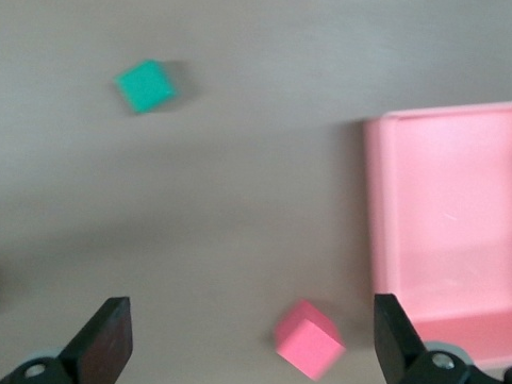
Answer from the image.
The red cube is approximately ninety-three millimetres in width.
The red cube is at a depth of five hundred twenty-four millimetres.
The straight-line distance between the pink tray at column 481, row 124 and the red cube at column 311, row 340 is three hundred sixty-nine millimetres.
